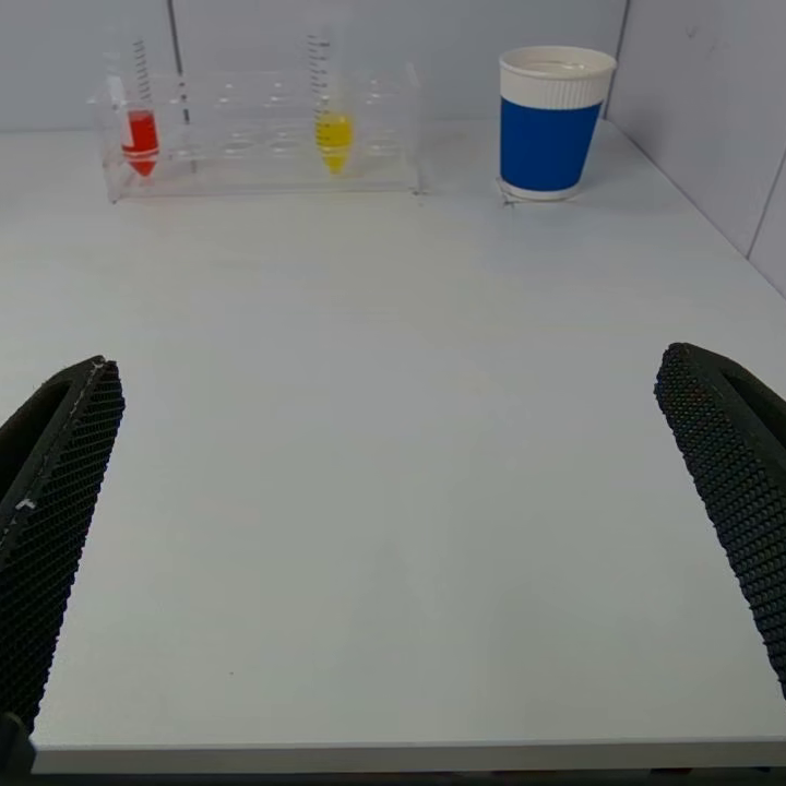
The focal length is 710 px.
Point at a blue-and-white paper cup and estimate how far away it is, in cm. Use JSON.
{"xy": [555, 78], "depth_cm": 44.8}
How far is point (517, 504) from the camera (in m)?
0.284
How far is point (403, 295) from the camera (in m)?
0.414
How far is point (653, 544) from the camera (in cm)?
26.6
